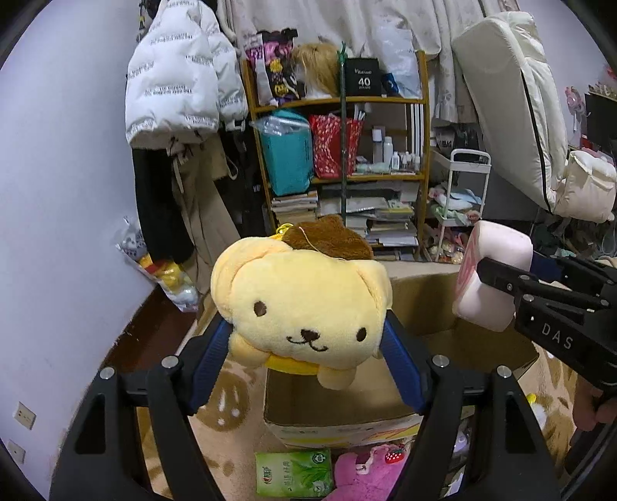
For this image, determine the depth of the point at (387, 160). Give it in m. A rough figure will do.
Roughly 0.96m.
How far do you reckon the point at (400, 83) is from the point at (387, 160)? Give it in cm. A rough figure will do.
I get 36cm.
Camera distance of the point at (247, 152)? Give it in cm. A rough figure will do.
Roughly 99cm.
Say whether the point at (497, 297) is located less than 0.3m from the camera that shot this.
yep
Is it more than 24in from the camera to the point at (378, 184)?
yep
